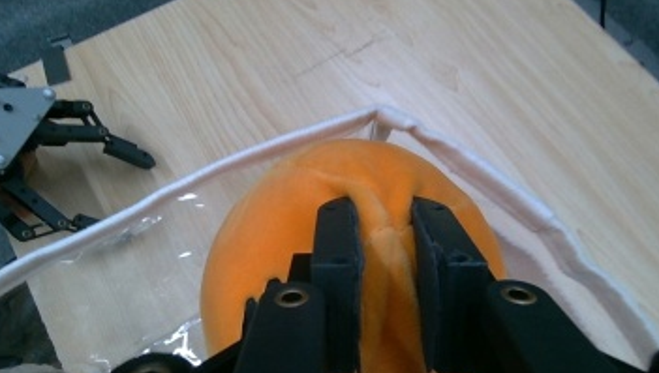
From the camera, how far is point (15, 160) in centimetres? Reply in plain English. The depth is 28.8 centimeters.
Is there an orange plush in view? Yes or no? Yes.
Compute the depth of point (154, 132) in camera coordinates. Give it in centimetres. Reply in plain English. Point (154, 132) sits about 38.6 centimeters away.
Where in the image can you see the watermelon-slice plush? This photo doesn't show any watermelon-slice plush.
